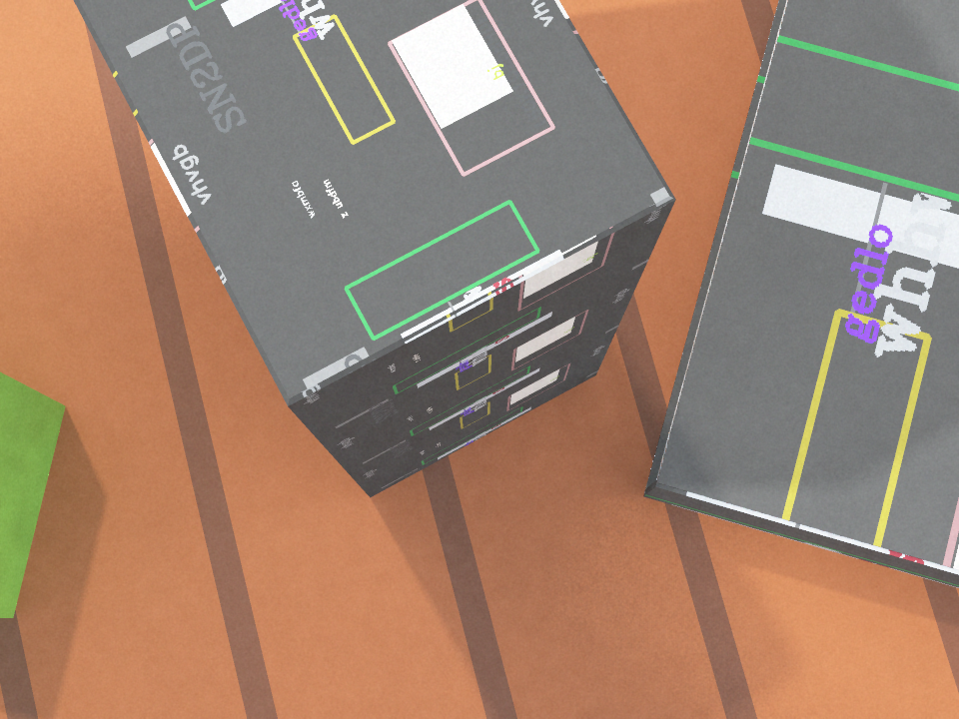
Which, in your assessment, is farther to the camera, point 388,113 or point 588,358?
point 588,358

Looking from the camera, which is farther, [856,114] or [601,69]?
[601,69]

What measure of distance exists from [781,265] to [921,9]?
2.98 inches

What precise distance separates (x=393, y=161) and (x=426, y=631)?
0.592 feet

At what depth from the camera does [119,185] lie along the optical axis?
0.400 meters

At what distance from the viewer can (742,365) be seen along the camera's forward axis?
1.186ft

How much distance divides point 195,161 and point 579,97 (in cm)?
5.9

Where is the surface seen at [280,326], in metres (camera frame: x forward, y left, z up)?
(0.224, 0.030, 0.005)

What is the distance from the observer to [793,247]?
36.6 cm

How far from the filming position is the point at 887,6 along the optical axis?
14.85 inches

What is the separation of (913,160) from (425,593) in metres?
0.163

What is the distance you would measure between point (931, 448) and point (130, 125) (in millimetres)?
223

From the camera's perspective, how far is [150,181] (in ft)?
1.312

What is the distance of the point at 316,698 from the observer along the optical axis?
1.235ft

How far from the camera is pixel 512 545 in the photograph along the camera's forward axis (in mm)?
383

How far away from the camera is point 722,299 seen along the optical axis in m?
0.364

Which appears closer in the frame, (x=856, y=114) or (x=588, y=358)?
(x=588, y=358)

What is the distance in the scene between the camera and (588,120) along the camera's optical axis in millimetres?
229

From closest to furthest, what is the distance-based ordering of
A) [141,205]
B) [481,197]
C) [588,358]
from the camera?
[481,197]
[588,358]
[141,205]

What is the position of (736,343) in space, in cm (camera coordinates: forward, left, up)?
(36.2, -6.2, 0.4)

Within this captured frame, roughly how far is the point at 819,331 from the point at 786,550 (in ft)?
0.194

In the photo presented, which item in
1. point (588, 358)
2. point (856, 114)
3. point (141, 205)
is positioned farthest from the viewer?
point (141, 205)

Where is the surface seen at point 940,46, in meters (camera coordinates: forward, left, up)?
(0.375, -0.115, 0.078)
